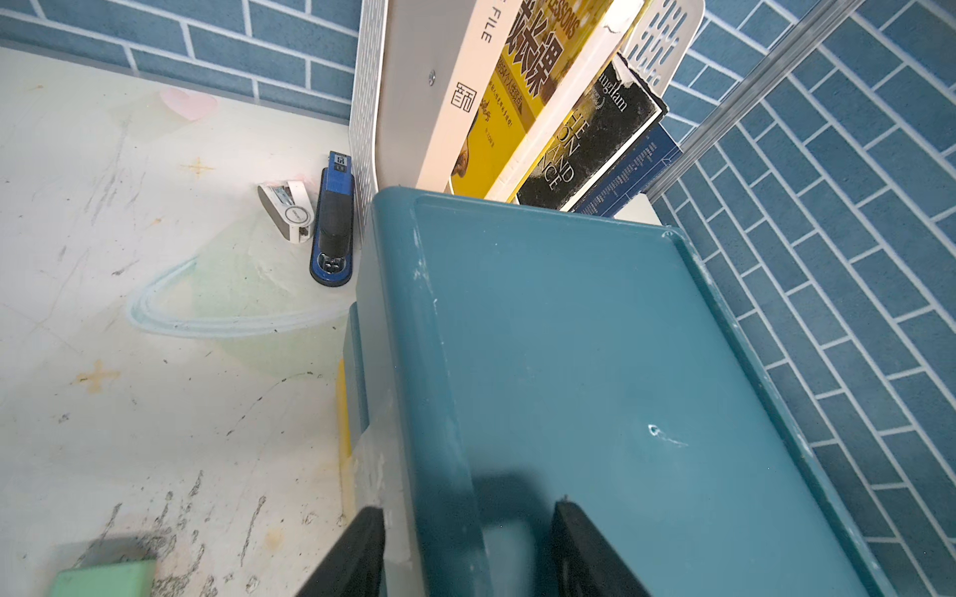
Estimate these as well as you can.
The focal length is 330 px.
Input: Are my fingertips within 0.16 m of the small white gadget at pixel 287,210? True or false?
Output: false
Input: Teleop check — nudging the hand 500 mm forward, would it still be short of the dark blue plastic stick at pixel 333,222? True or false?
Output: false
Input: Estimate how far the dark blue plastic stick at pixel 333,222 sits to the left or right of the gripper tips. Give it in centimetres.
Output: 13.3 cm left, more or less.
